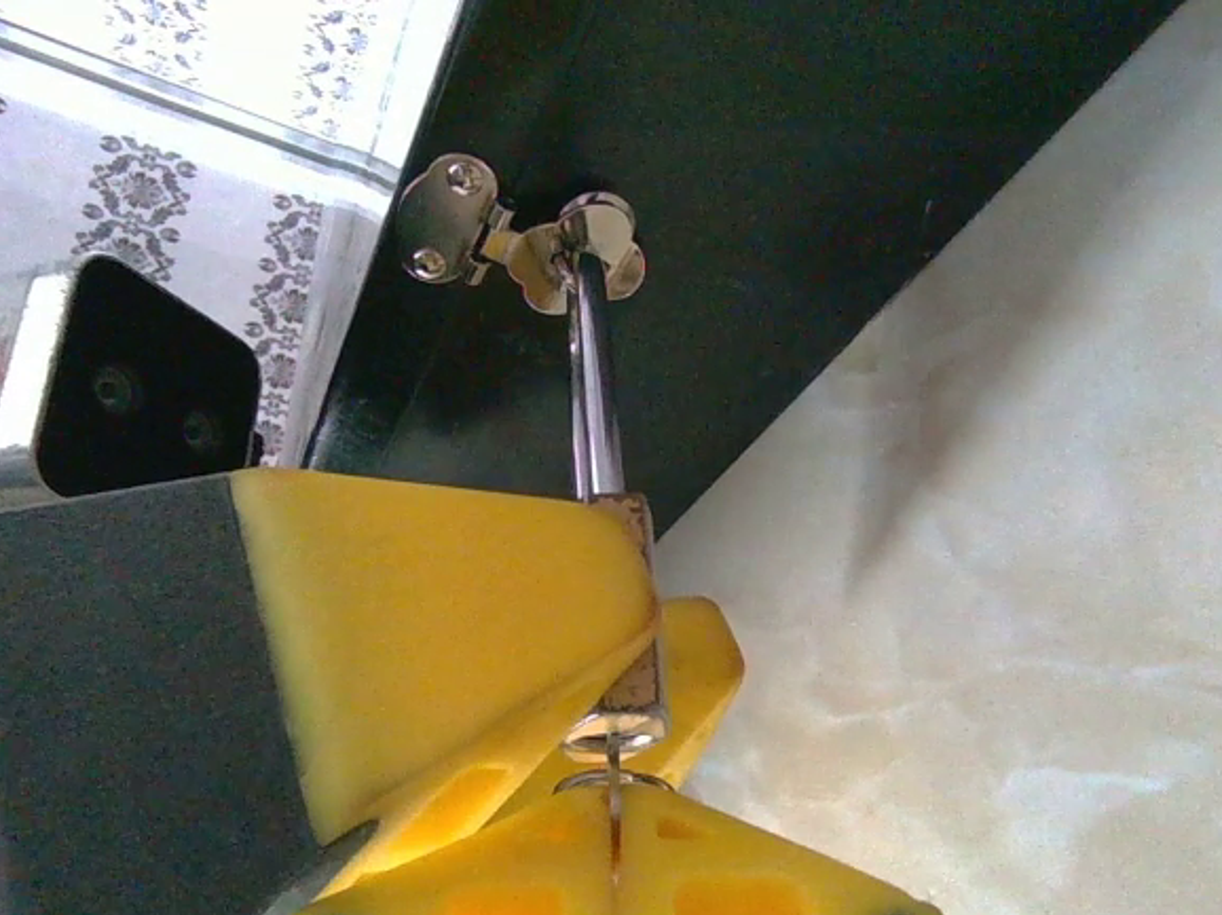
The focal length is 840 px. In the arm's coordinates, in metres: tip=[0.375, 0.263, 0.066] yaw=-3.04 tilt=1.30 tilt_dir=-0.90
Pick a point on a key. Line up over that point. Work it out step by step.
Key: at (633, 683)
Spot straight below the gripper: (610, 830)
Offset right in the picture: about 0.008 m
Offset up in the picture: about 0.014 m
Picture right, in the arm's axes = (cos(yaw), sin(yaw)) = (cos(-3.04), sin(-3.04)) = (-0.995, -0.101)
Picture up, in the arm's axes = (-sin(yaw), cos(yaw)) = (0.101, -0.995)
Move = offset right * picture right + offset up * picture up = 0.008 * (-0.995, -0.101) + 0.014 * (0.101, -0.995) = (-0.007, -0.015) m
Goal = tip + move = (0.375, 0.263) + (-0.007, -0.015) = (0.368, 0.248) m
Distance to move = sqrt((-0.007)^2 + (-0.015)^2) = 0.017 m
Already lined up (within 0.02 m)? 0.017 < 0.02, so yes
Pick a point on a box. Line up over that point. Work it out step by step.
Box: at (817, 191)
Spot straight below the gripper: (610, 830)
Offset right in the picture: about 0.026 m
Offset up in the picture: about 0.088 m
Picture right, in the arm's axes = (cos(yaw), sin(yaw)) = (cos(-3.04), sin(-3.04)) = (-0.995, -0.101)
Picture up, in the arm's axes = (-sin(yaw), cos(yaw)) = (0.101, -0.995)
Move = offset right * picture right + offset up * picture up = 0.026 * (-0.995, -0.101) + 0.088 * (0.101, -0.995) = (-0.017, -0.090) m
Goal = tip + move = (0.375, 0.263) + (-0.017, -0.090) = (0.358, 0.173) m
Distance to move = sqrt((-0.017)^2 + (-0.090)^2) = 0.092 m
Already lined up (within 0.02 m)? 0.092 >= 0.02, so no
